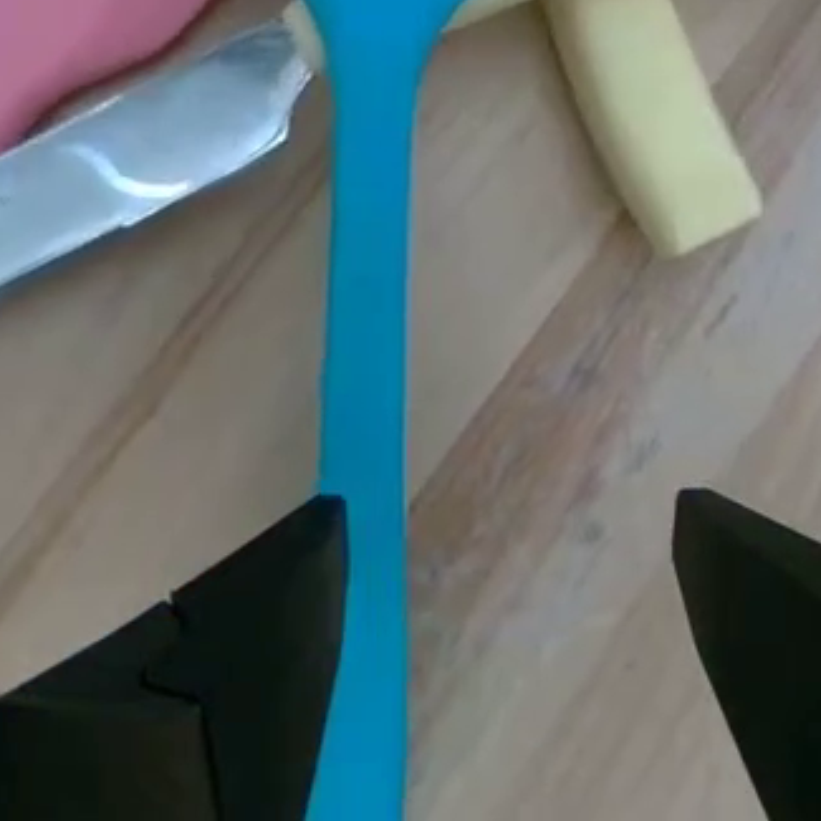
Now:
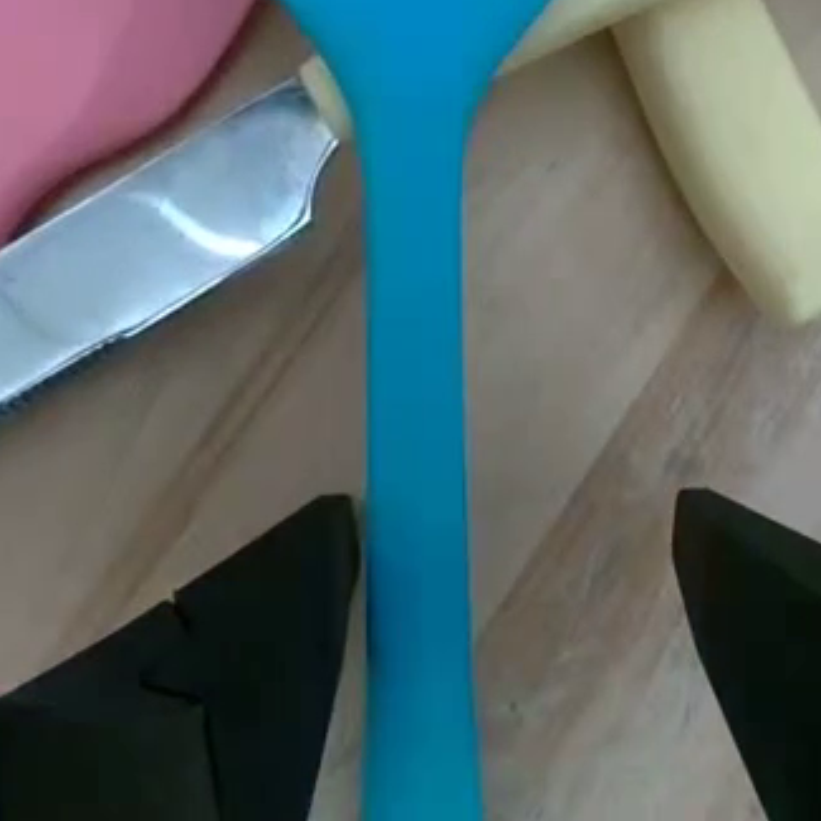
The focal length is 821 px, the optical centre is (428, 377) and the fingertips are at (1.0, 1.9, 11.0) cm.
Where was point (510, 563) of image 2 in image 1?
[436, 450]
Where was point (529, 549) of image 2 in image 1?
[451, 439]
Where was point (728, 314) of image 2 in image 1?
[629, 249]
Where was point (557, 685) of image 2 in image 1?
[470, 556]
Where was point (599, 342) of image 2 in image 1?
[521, 264]
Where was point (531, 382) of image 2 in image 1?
[462, 296]
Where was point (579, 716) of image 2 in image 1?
[488, 581]
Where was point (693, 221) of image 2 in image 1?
[601, 166]
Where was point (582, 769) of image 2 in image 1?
[487, 628]
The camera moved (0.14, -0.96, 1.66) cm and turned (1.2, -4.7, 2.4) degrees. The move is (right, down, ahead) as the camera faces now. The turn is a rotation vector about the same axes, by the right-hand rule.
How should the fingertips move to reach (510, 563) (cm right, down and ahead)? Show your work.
Same point in image 1: (436, 450)
Lens distortion: small
With the camera's turn undone = (436, 450) rotated by (-1.2, 4.7, -2.4) degrees = (507, 466)
Shift in y = 466 - 563 = -97 px
Pixels from centre = 466 - 377 = 89 px
Depth = (focal length * move down - pixels from centre * move ahead) / shift = (821 * (-0.96) - 89 * 1.66) / (-97) = (-788.16 - 147.74) / (-97) = -935.9 / (-97) = 9.6 cm
Right of the camera = (x - centre x) * depth / focal length = (510 - 428) * 9.6 / 821 = 1.0 cm
Down from the camera = (y - centre y) * depth / focal length = (563 - 377) * 9.6 / 821 = 2.2 cm
From the fingertips = (right, down, depth) - fingertips = (1.0, 2.2, 9.6) - (1.0, 1.9, 11.0) = (0.0, 0.3, -1.4) cm
Would closing now pinch that exact spot? yes
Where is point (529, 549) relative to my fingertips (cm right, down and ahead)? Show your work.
Same point in image 1: (451, 439)
Lens distortion: small
With the camera's turn undone = (451, 439) rotated by (-1.2, 4.7, -2.4) degrees = (522, 454)
Shift in y = 454 - 549 = -95 px
Pixels from centre = 454 - 377 = 77 px
Depth = (focal length * move down - pixels from centre * move ahead) / shift = (821 * (-0.96) - 77 * 1.66) / (-95) = (-788.16 - 127.82) / (-95) = -915.98 / (-95) = 9.6 cm
Right of the camera = (x - centre x) * depth / focal length = (529 - 428) * 9.6 / 821 = 1.2 cm
Down from the camera = (y - centre y) * depth / focal length = (549 - 377) * 9.6 / 821 = 2.0 cm
From the fingertips = (right, down, depth) - fingertips = (1.2, 2.0, 9.6) - (1.0, 1.9, 11.0) = (0.2, 0.1, -1.4) cm
Would closing now pinch that exact spot? yes
